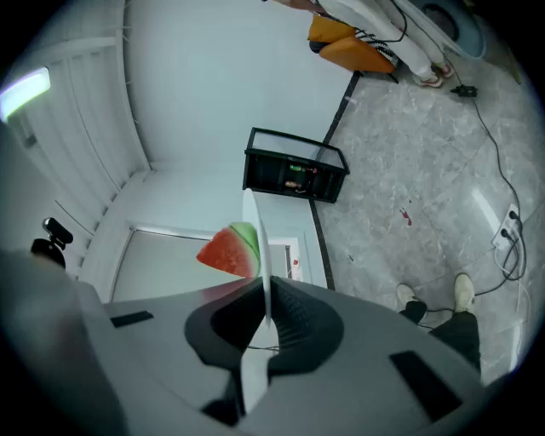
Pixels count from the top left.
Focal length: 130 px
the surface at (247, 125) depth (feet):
4.5
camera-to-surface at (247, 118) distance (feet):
4.3
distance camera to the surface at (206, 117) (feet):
4.1
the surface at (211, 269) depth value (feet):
4.2
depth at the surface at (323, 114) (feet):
4.1
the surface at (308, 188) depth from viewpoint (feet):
4.6
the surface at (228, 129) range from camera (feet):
4.6
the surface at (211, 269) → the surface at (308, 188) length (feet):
4.6
